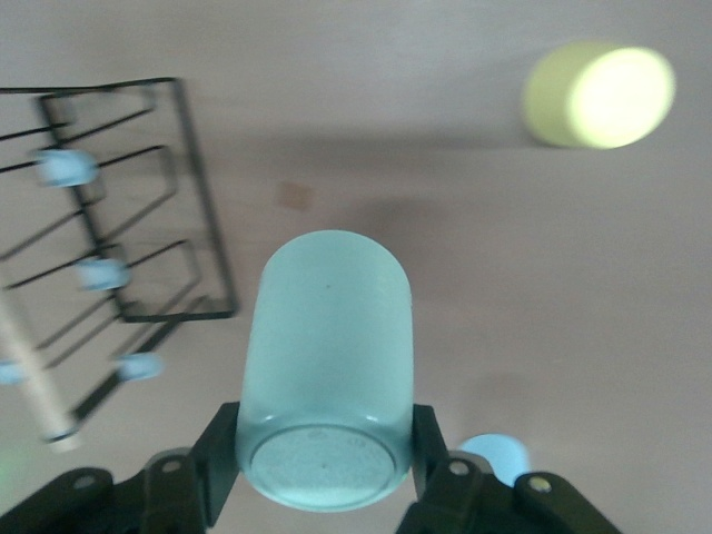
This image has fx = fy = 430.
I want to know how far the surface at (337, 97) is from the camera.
Seen from the camera, the surface at (337, 97) lies at a depth of 35.2 centimetres.

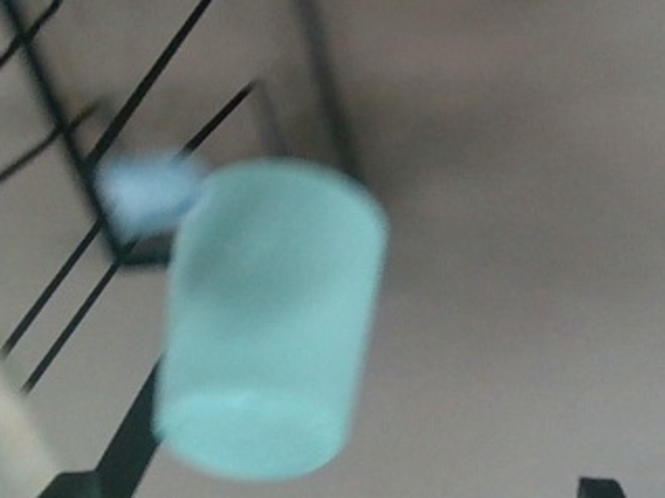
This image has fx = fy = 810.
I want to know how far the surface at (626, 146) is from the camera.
Seen from the camera, the surface at (626, 146) lies at a depth of 33.4 centimetres.

